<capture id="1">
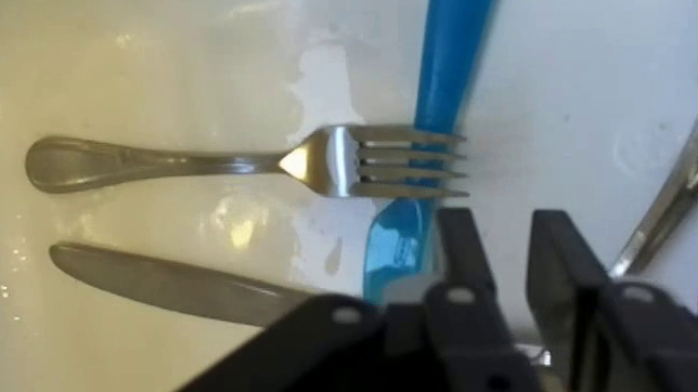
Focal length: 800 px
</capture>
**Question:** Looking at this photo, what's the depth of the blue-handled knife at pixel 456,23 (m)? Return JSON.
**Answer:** {"value_m": 0.264}

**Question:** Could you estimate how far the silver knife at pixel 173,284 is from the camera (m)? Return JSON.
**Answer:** {"value_m": 0.336}

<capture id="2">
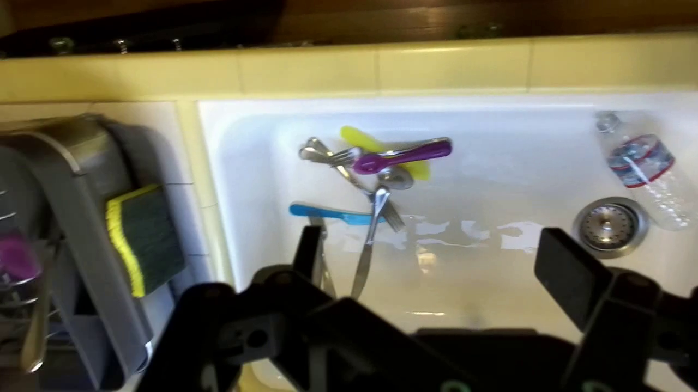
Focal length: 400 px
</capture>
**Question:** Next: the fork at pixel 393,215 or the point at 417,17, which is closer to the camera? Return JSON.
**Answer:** {"value": "fork at pixel 393,215"}

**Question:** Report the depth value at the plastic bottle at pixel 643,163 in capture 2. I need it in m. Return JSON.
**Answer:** {"value_m": 0.555}

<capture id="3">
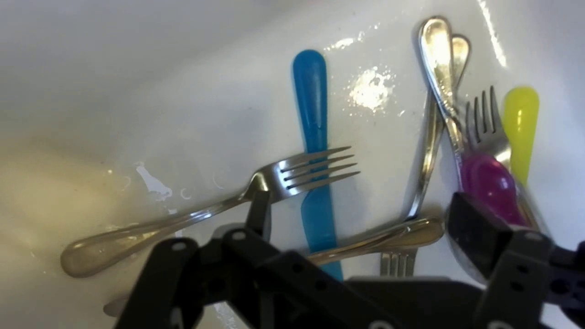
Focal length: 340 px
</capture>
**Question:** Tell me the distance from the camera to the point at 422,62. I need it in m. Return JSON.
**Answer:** {"value_m": 0.234}

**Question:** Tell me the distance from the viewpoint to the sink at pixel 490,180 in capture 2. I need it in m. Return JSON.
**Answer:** {"value_m": 0.637}

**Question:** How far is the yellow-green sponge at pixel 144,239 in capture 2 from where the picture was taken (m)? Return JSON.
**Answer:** {"value_m": 0.469}

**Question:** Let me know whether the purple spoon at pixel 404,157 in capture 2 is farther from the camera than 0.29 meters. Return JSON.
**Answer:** {"value": true}

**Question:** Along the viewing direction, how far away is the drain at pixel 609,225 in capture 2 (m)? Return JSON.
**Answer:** {"value_m": 0.636}

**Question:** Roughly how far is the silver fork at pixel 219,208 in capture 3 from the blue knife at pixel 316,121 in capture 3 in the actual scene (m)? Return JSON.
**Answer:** {"value_m": 0.092}

